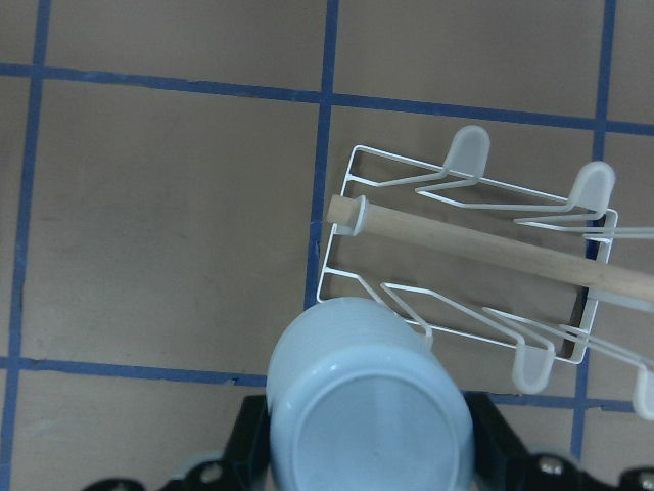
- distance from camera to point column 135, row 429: 39 cm.
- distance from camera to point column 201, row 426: 39 cm.
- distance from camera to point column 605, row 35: 40 cm.
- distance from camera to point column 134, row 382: 39 cm.
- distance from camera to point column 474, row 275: 40 cm.
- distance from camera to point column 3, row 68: 39 cm.
